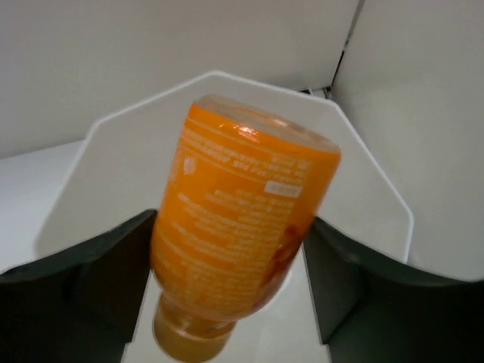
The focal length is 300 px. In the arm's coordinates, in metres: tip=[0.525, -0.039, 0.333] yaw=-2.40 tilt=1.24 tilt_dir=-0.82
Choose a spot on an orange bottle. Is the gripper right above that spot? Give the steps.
Orange bottle: pixel (242, 219)
Spot straight below the gripper: (229, 218)
Error right in the picture ≈ 0.009 m
Error up in the picture ≈ -0.014 m
Picture right, in the arm's axes = (cos(yaw), sin(yaw)) = (cos(-2.40), sin(-2.40)) = (-0.737, -0.675)
Picture up, in the arm's axes = (-sin(yaw), cos(yaw)) = (0.675, -0.737)
Move = error right * picture right + error up * picture up = 0.009 * (-0.737, -0.675) + (-0.014) * (0.675, -0.737) = (-0.016, 0.004) m
New position = tip + move = (0.525, -0.039) + (-0.016, 0.004) = (0.509, -0.035) m
Length of the move = sqrt((-0.016)^2 + 0.004^2) = 0.016 m
Lined up (within 0.02 m)? 0.016 < 0.02, so yes
